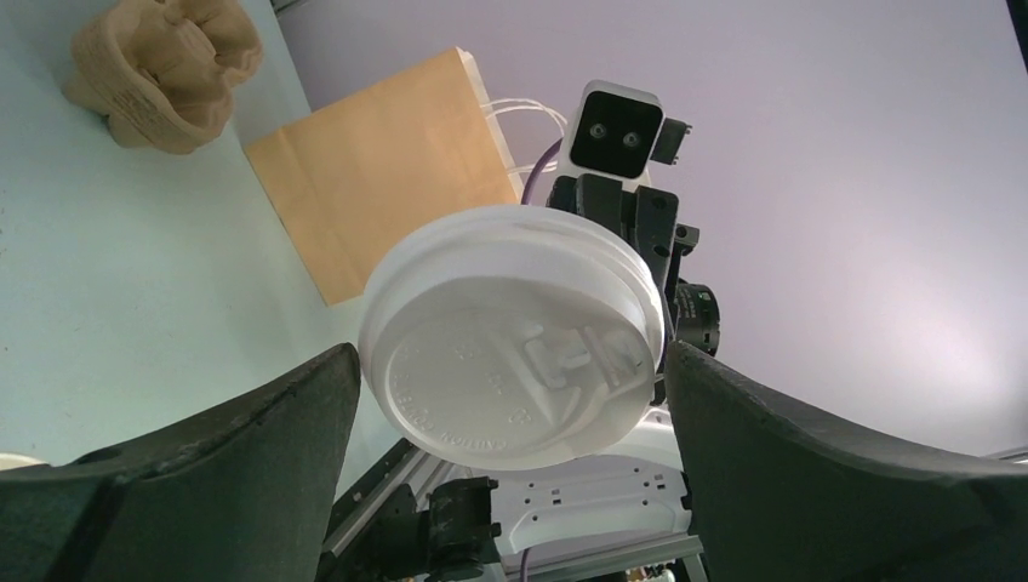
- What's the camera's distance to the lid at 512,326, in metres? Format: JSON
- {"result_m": 0.131}
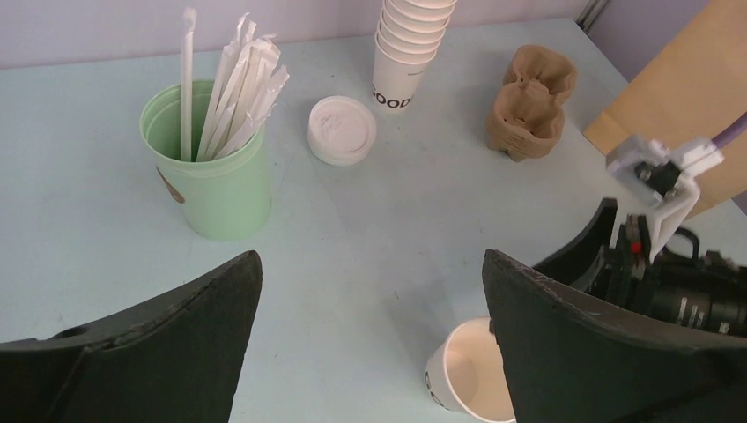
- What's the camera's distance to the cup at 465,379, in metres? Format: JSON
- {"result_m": 0.422}
